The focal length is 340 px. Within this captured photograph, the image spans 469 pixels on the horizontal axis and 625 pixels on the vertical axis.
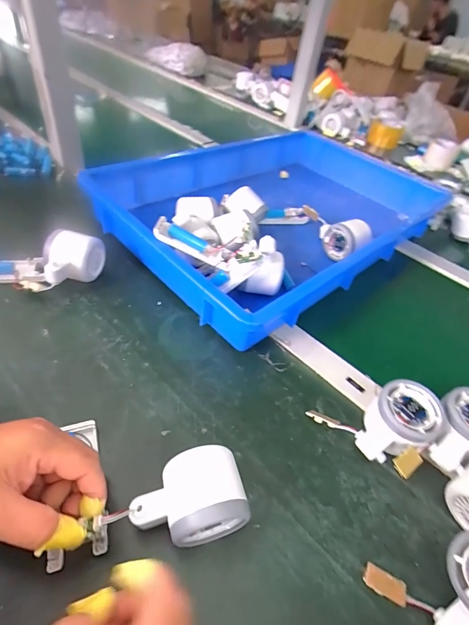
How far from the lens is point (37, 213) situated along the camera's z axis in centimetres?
55.5

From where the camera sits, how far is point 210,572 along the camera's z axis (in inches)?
9.91

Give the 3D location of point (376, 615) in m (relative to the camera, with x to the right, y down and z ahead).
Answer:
(0.104, 0.222, 0.248)

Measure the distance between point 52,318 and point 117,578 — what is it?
28.7 cm

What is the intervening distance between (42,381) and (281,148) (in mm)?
650

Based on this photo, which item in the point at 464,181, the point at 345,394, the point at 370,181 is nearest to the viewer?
the point at 345,394

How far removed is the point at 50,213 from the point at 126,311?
267mm

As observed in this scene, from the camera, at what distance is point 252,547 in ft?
0.88

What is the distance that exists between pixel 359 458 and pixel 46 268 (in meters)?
0.39

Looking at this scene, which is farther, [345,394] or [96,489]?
[345,394]

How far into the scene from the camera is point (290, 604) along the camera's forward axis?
0.24m

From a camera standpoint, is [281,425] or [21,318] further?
[21,318]

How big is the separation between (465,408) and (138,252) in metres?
0.40

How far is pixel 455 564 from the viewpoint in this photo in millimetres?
247

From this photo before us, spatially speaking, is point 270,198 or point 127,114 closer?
point 270,198

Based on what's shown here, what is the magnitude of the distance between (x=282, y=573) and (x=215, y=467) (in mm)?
93

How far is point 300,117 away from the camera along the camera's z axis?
1025 mm

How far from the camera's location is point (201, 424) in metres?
0.34

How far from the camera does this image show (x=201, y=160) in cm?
61.2

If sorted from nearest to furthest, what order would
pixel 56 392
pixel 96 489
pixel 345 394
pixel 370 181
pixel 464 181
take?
pixel 96 489
pixel 56 392
pixel 345 394
pixel 370 181
pixel 464 181

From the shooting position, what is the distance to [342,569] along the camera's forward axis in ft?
0.87

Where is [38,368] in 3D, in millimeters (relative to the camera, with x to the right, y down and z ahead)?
(-202, 58, 349)

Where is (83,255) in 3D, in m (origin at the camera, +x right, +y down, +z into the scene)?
(-0.185, -0.071, 0.417)
